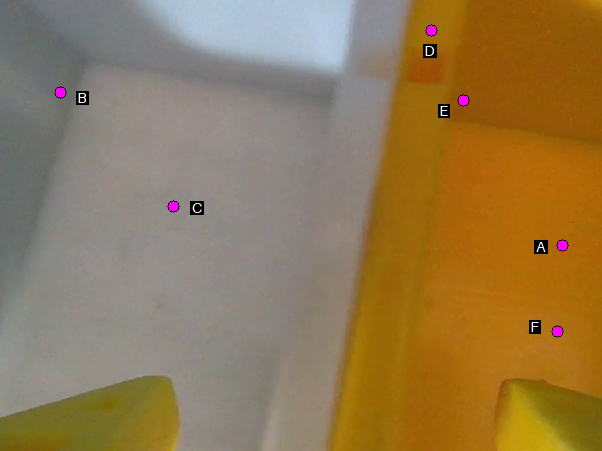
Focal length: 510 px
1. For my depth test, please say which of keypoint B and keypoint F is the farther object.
Keypoint B, I'd say.
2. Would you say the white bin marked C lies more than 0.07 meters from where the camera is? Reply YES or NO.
YES
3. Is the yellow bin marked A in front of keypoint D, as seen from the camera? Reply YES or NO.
NO
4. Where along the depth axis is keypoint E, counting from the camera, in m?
The depth is 0.153 meters.
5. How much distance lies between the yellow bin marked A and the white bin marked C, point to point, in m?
Around 0.129 meters.
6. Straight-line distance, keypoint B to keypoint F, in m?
Somewhere around 0.183 meters.
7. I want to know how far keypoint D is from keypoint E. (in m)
Estimated: 0.067 meters.
